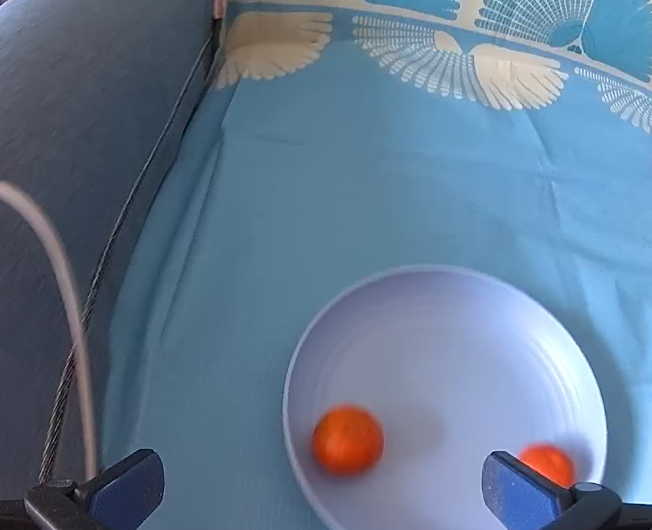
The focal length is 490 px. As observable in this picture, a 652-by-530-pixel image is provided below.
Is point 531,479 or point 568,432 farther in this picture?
point 568,432

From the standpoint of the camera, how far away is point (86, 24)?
30.1cm

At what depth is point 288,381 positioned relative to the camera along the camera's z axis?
10.20 inches

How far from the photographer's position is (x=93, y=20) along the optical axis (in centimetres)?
30.8

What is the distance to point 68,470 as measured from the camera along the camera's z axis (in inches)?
8.09

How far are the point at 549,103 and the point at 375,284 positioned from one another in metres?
0.372

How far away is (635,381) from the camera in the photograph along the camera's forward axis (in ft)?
0.972

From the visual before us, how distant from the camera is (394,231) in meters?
0.373

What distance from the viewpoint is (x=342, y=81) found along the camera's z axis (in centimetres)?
50.2

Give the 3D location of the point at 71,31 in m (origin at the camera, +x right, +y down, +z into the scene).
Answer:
(-0.178, -0.173, 0.288)

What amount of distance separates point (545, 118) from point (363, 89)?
203 millimetres

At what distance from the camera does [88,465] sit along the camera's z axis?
0.196 m

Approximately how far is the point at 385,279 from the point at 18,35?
0.306 m

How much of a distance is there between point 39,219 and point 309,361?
0.164 metres

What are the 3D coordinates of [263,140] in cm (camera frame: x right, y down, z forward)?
(-5.4, -11.1, 42.3)

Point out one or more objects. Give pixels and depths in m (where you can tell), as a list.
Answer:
- white charging cable (64,292)
- pale lilac plate (446,318): 0.313 m

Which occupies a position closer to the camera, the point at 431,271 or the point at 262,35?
the point at 431,271
